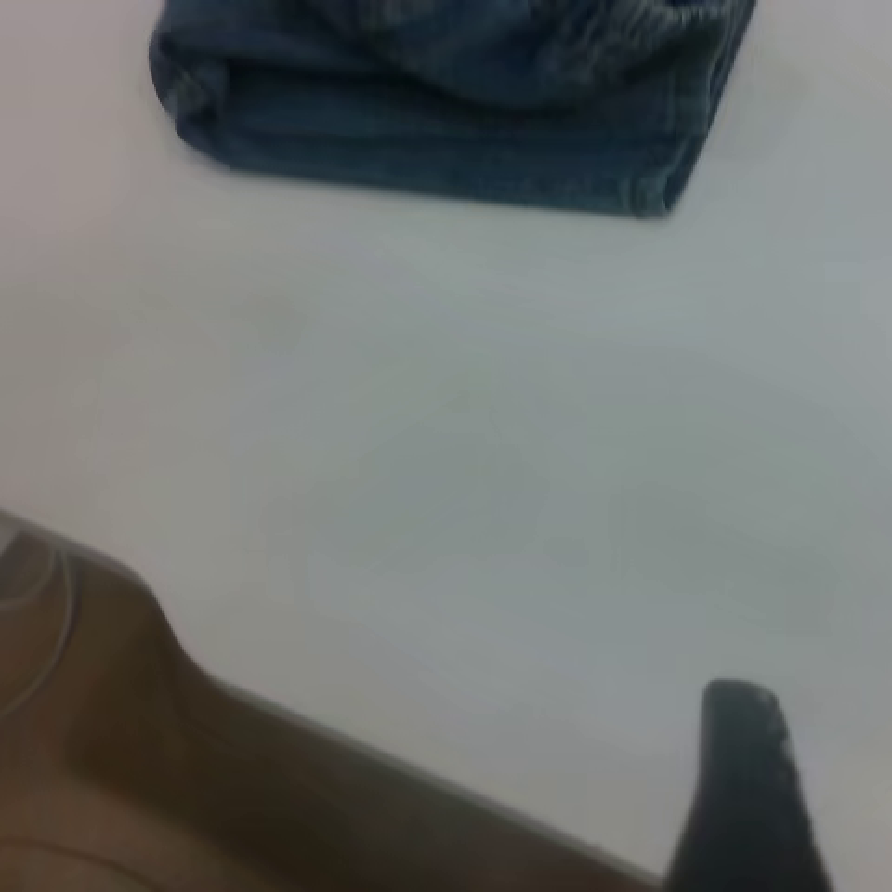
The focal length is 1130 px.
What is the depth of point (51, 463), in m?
0.463
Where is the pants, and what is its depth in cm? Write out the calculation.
Position in the image: (459, 103)
Edges: (164, 109), (718, 109)
Apparent size = 718 - 164 = 554 px
Real size ≈ 26.3 cm
Depth = focal length · real size / apparent size = 1130 · 26.3 / 554 = 53.6 cm
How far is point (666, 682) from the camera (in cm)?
41.5
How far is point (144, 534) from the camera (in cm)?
44.7
